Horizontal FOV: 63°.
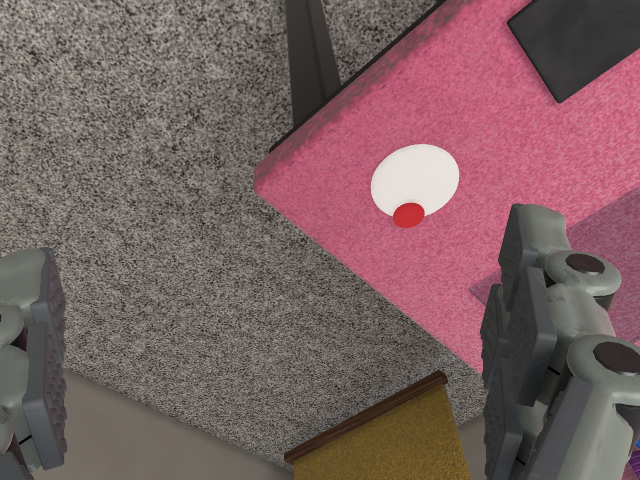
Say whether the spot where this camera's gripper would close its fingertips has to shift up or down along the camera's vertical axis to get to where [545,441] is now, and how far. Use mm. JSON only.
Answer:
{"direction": "down", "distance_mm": 19}

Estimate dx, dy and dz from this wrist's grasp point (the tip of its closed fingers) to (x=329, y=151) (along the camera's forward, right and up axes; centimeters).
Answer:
(35.7, 1.9, 9.4)

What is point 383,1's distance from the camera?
1.13 meters

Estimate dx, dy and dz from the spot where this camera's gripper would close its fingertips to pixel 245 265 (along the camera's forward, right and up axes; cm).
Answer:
(145.0, -21.7, -6.8)

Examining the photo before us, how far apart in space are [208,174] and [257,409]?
1108 mm

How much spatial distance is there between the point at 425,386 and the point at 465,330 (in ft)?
4.03

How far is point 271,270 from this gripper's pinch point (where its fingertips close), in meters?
1.48

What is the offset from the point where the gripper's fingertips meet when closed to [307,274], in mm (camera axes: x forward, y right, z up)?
(1492, -29, -98)

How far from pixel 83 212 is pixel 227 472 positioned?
50.15 inches

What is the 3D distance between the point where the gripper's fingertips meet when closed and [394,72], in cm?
35.9

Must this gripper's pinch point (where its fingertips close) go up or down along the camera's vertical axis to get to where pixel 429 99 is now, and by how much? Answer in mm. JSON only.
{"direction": "up", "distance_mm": 136}

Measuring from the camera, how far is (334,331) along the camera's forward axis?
1820mm

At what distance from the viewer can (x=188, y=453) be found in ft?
6.71

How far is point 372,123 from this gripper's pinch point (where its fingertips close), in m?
0.36

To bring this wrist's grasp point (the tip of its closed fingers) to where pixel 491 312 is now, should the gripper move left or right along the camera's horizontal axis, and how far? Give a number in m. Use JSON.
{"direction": "right", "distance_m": 0.057}

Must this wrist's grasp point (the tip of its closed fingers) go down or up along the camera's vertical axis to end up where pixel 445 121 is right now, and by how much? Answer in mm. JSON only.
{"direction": "up", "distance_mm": 120}

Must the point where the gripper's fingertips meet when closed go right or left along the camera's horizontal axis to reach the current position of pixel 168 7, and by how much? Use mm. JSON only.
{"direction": "left", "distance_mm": 311}

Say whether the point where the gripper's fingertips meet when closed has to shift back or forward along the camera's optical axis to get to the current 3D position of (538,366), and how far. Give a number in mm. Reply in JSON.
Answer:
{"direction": "back", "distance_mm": 49}

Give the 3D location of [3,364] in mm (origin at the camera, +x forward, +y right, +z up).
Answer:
(99, -60, -23)

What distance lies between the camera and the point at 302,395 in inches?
80.78
